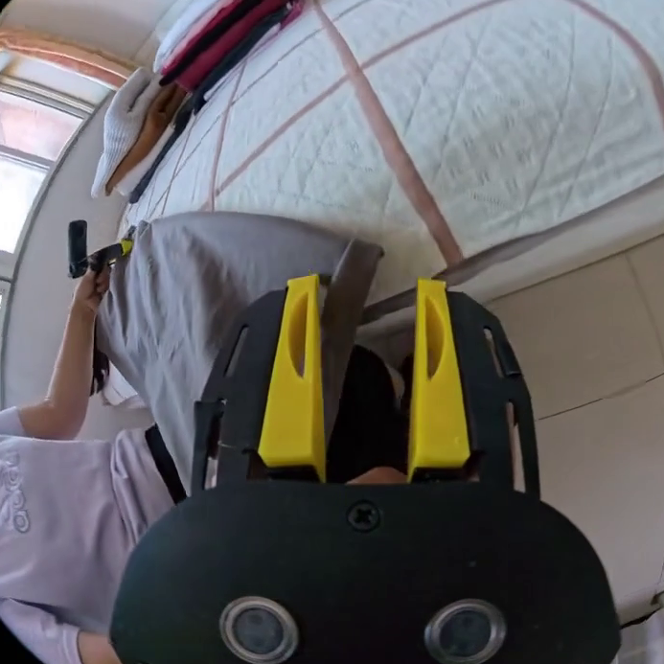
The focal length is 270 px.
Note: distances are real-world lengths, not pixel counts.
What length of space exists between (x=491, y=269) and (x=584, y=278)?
530mm

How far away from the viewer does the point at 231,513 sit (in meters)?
0.05

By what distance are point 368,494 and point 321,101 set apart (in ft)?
0.79

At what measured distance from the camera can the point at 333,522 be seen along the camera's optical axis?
0.05m

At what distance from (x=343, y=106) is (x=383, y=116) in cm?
3.9

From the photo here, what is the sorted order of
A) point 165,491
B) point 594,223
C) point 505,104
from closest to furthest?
point 505,104 → point 594,223 → point 165,491

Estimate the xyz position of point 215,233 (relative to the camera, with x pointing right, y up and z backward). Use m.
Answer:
(-0.107, 0.086, -0.222)

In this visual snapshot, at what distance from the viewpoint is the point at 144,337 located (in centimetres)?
33.3

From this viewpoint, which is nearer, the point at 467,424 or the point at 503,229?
the point at 467,424

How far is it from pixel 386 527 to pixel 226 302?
19.7 cm

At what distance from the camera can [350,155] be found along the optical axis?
14.7 cm

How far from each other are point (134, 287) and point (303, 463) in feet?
1.42

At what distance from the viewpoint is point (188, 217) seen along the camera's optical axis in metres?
0.25

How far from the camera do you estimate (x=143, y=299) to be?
33.0 centimetres

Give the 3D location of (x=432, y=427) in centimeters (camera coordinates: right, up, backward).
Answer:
(2.6, -2.5, -6.4)

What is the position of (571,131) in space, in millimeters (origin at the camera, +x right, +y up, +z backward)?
(128, 110, -81)

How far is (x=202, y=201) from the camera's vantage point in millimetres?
257

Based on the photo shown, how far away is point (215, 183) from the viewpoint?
246 mm

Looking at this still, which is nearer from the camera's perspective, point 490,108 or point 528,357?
point 490,108

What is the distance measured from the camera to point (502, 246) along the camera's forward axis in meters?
0.15

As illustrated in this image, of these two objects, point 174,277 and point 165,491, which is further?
point 165,491

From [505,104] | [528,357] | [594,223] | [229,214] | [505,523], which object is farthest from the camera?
[528,357]

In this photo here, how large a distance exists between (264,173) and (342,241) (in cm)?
10.1
